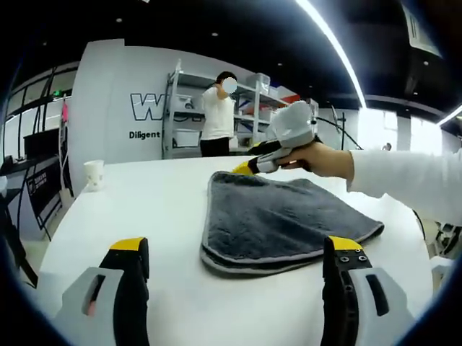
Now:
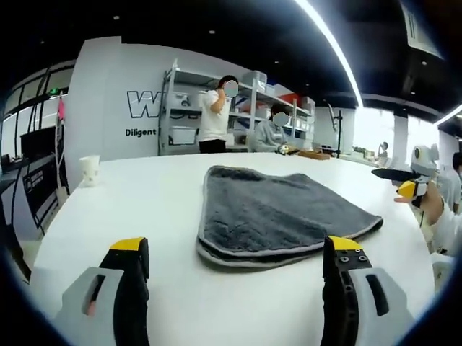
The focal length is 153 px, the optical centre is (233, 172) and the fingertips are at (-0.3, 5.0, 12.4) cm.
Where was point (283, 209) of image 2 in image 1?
[285, 215]
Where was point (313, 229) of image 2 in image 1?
[314, 236]
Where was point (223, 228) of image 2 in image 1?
[226, 236]
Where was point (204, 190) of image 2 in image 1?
[208, 196]
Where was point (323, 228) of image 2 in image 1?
[323, 235]
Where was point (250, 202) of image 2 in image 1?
[253, 209]
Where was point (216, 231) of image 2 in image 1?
[218, 238]
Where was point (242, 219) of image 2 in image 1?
[244, 226]
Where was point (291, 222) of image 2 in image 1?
[293, 229]
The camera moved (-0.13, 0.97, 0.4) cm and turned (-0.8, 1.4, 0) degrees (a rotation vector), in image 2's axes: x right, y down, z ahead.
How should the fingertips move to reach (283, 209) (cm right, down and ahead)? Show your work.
Same point in image 1: (285, 215)
Lens distortion: small
With the camera's turn undone = (285, 215) rotated by (0.8, -1.4, 0) degrees = (281, 212)
Disparity in y = 212 - 209 = 3 px, too small to triangulate
Depth ≈ 28.1 cm
Right of the camera ≈ 9.7 cm
Down from the camera ≈ 7.2 cm
From the fingertips = (right, down, depth) - fingertips = (9.7, 7.2, 28.1) - (-0.3, 5.0, 12.4) = (10.0, 2.2, 15.7) cm
Would the fingertips close on that exact spot? no
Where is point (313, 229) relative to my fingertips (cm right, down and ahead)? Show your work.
Same point in image 1: (314, 236)
Lens distortion: too large to triangulate
Depth ≈ 18.8 cm
Right of the camera ≈ 11.6 cm
Down from the camera ≈ 8.3 cm
From the fingertips = (right, down, depth) - fingertips = (11.6, 8.3, 18.8) - (-0.3, 5.0, 12.4) = (11.9, 3.3, 6.4) cm
Would the fingertips close on that exact spot? no
